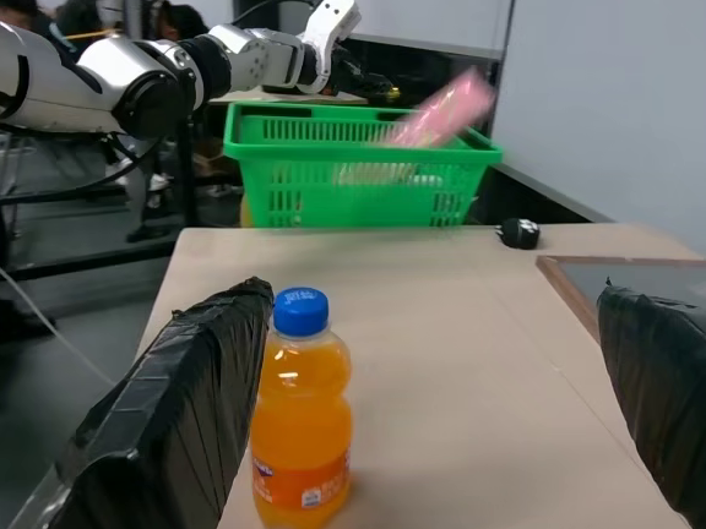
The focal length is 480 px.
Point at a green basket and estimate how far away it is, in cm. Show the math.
Pixel: (314, 172)
Opposite edges: (240, 165), (488, 165)
Apparent span = 488 - 240 = 248 px
Real span ≈ 33.4 cm
Depth = focal length × real span / apparent span = 480 × 33.4 / 248 = 64.6 cm
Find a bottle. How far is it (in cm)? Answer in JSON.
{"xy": [300, 426], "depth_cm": 24.1}
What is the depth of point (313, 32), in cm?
55.6
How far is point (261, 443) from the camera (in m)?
0.252
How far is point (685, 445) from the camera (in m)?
0.071
